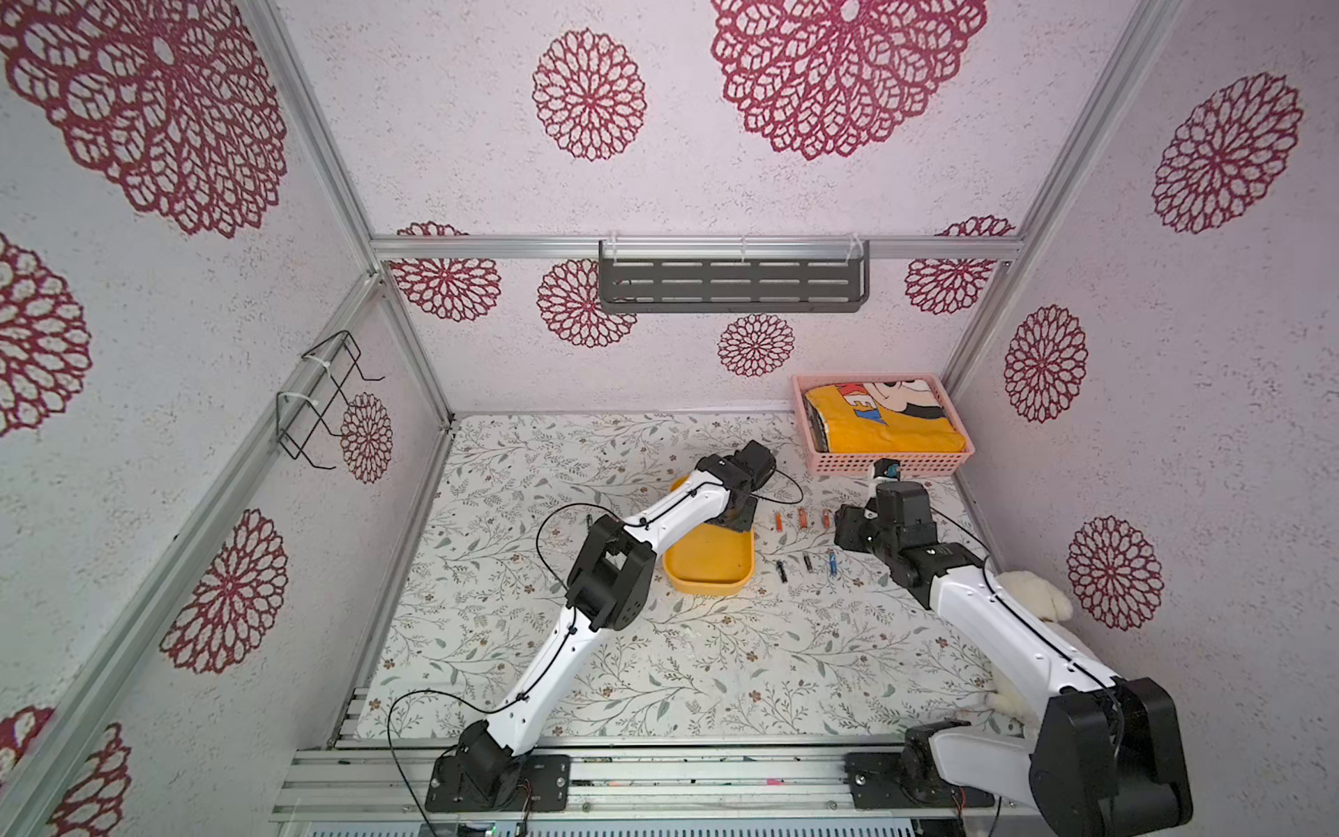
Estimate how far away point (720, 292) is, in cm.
95.7
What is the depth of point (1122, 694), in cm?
43.7
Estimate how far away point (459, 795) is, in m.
0.745
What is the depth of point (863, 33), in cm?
73.2
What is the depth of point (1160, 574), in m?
0.722
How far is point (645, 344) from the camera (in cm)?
114.9
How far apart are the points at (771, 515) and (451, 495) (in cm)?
67.3
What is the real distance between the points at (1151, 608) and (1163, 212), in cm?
54.9
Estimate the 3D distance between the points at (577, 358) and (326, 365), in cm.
49.4
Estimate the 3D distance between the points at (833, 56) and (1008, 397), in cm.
69.4
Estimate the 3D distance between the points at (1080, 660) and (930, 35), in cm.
82.6
